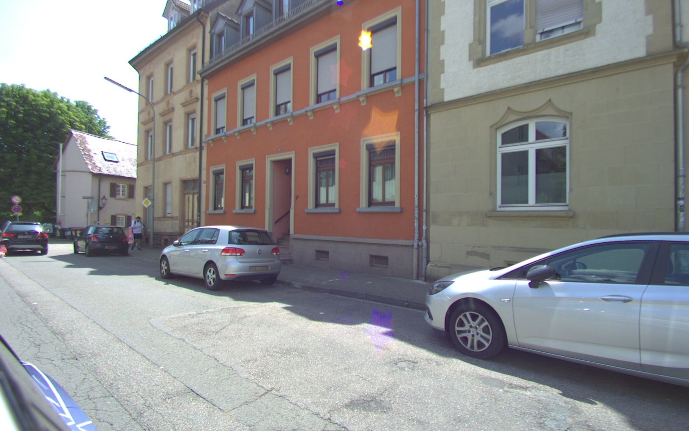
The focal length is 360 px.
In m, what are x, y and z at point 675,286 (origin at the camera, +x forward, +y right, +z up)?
(3.00, 2.82, -0.59)

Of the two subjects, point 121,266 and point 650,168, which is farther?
point 121,266

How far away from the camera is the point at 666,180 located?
5.87 meters

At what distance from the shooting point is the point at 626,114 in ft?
20.3

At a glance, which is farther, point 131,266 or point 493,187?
point 131,266

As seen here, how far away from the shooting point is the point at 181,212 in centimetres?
1861

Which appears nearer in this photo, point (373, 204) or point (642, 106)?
point (642, 106)

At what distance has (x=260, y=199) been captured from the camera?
13796mm

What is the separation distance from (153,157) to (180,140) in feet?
10.3

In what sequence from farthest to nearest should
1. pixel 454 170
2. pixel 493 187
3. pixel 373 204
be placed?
pixel 373 204 > pixel 454 170 > pixel 493 187

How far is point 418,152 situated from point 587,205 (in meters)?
3.85

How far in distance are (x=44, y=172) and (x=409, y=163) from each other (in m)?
38.0

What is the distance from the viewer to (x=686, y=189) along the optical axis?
5.77 metres

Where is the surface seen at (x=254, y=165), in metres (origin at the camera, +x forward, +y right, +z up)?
(14.08, -3.33, 1.88)

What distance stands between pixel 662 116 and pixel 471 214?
3.55 meters

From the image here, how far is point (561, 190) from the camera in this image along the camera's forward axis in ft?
23.4

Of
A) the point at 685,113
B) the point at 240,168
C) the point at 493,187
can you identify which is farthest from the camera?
the point at 240,168

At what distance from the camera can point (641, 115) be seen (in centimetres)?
608

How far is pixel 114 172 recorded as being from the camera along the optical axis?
31.9 m

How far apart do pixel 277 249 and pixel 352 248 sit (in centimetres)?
256

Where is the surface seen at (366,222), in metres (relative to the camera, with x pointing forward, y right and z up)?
(10.31, 0.79, -0.23)

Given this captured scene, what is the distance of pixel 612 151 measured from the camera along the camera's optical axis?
6356 mm

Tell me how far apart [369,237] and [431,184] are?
2.43 m
